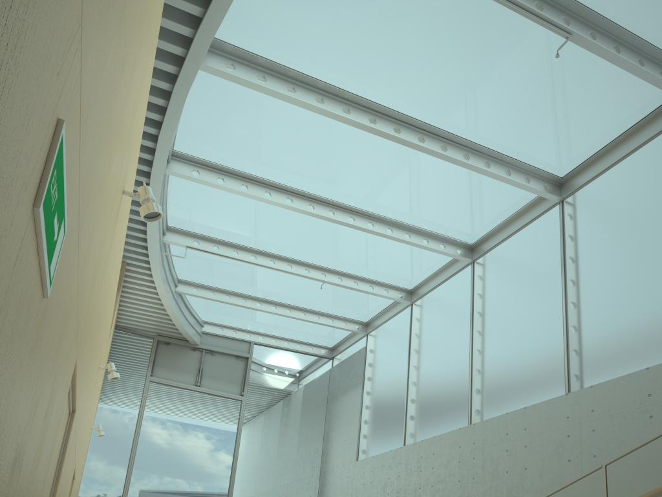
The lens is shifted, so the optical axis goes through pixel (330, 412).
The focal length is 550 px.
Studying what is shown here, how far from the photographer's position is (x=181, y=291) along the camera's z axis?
9.82 m

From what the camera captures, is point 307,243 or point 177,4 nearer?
point 177,4

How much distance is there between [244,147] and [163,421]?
6.01 meters

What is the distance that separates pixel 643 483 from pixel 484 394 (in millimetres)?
4164

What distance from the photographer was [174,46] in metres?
4.55

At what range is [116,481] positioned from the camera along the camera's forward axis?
1028 cm

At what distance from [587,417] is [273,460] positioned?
7.18m

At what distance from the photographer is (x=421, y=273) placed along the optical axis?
30.1ft

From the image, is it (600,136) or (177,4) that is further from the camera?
(600,136)

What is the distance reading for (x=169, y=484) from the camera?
1067cm

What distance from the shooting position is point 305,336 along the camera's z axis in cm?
1221

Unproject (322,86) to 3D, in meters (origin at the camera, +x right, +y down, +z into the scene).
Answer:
(-0.08, -3.26, 5.48)

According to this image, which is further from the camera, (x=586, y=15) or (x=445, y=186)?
(x=445, y=186)

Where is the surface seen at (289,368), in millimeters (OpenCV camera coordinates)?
(-921, -998, 12316)

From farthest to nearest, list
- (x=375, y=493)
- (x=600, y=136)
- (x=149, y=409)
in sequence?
(x=149, y=409), (x=375, y=493), (x=600, y=136)

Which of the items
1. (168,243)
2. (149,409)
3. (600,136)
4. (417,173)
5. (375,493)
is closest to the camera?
(600,136)

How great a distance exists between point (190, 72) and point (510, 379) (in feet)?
15.9

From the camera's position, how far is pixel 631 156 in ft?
19.4

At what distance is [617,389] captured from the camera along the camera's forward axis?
5.44m

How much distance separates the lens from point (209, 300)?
10621 millimetres

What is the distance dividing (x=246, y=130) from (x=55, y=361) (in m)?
5.58

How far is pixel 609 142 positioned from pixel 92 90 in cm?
659

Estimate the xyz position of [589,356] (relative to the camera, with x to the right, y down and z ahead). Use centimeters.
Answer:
(277, -61, 588)
